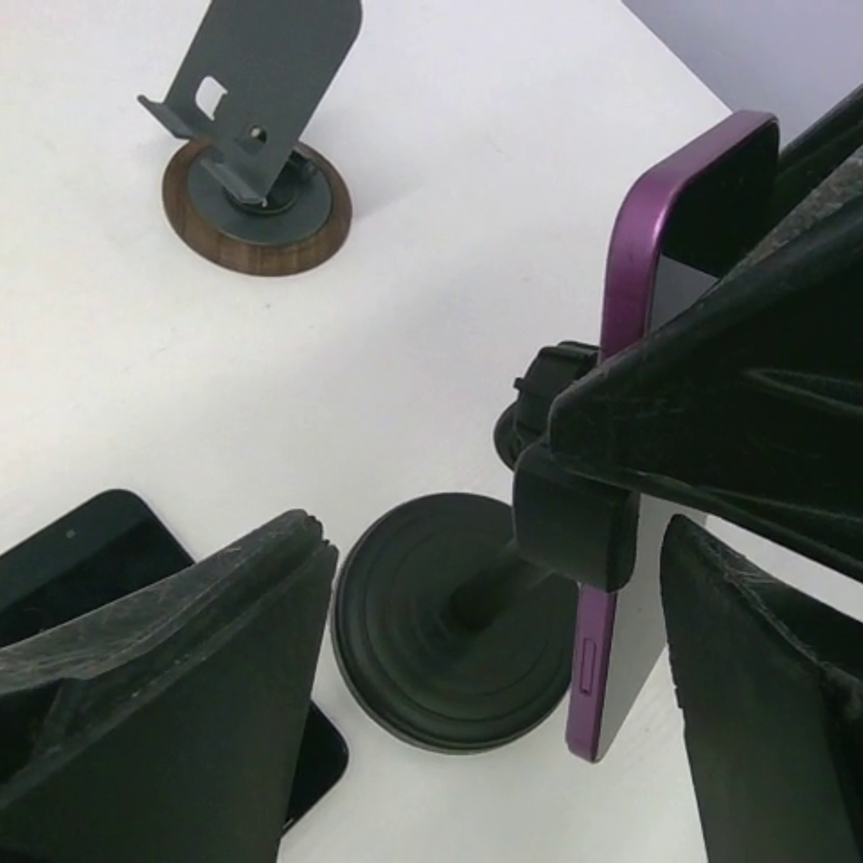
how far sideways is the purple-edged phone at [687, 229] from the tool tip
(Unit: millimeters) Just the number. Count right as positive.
31

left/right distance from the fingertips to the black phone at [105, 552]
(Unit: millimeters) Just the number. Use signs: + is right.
-155

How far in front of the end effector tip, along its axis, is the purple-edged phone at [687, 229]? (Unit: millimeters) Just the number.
21

